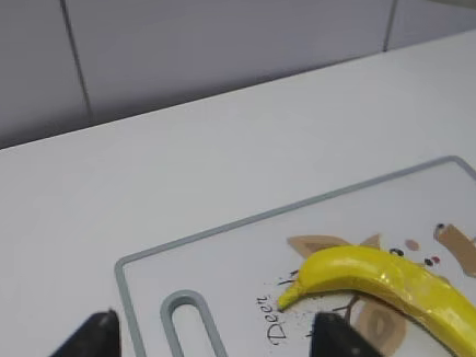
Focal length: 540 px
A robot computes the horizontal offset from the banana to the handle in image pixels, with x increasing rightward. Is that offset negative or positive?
negative
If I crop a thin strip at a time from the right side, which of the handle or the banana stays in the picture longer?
the handle
